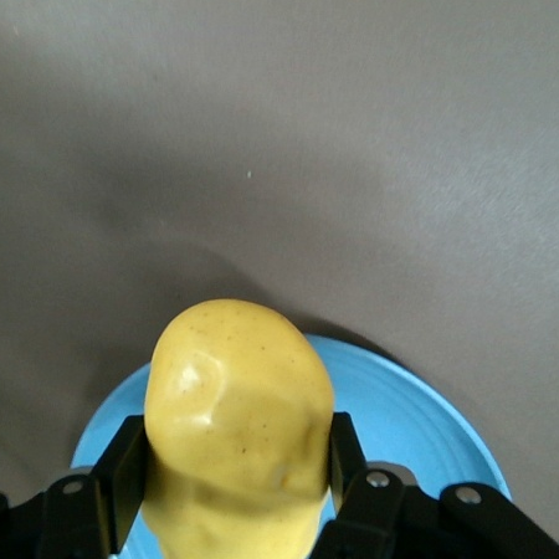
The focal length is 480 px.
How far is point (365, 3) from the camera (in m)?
0.187
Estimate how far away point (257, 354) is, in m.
0.132
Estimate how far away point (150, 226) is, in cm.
21.4
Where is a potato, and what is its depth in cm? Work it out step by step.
Position in the image: (236, 424)
Endpoints: (145, 428), (329, 430)
Size in pixels = √((329 - 145)² + (430 - 428)²) = 184 px
Physical size ≈ 5.2 cm
Depth = focal length · physical size / size in pixels = 480 · 5.2 / 184 = 13.6 cm
